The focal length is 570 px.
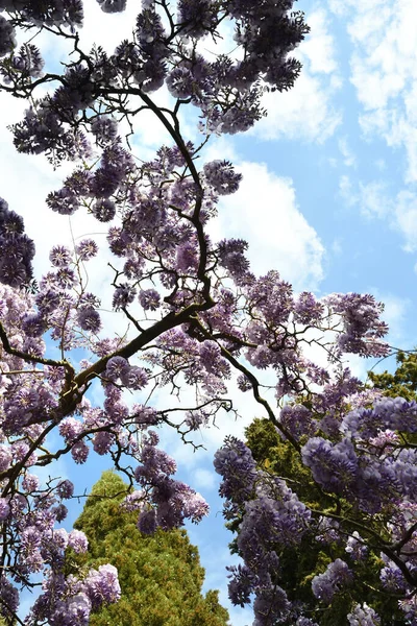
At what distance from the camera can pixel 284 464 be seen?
1384 cm

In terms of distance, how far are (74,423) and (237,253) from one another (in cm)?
289

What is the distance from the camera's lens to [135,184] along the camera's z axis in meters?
5.50

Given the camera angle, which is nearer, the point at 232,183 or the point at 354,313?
the point at 232,183

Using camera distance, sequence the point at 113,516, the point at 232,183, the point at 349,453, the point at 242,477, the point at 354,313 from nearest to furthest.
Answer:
the point at 349,453 < the point at 242,477 < the point at 232,183 < the point at 354,313 < the point at 113,516

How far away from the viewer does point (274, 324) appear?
6594 mm

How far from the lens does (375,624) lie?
5.79 meters

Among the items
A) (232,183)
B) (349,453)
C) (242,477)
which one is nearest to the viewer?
(349,453)

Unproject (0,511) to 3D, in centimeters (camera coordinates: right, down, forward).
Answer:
(-210, 200, 580)

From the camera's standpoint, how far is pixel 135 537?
14.8m

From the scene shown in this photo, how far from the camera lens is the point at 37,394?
5.84 m

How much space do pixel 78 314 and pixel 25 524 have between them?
232cm

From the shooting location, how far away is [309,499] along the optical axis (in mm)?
10281

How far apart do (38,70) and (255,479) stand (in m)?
3.46

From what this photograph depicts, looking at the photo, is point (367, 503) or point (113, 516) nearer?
point (367, 503)

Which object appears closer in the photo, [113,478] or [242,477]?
[242,477]

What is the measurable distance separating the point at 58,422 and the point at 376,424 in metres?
3.55

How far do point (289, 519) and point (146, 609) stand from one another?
33.5 ft

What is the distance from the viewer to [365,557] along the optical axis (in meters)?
6.29

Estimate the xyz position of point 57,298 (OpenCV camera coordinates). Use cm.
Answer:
(-152, -14, 581)

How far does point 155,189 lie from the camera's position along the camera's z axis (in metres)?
5.52

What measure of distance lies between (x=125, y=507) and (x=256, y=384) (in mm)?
2444

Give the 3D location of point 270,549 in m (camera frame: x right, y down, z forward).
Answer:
(0.48, 1.82, 4.42)
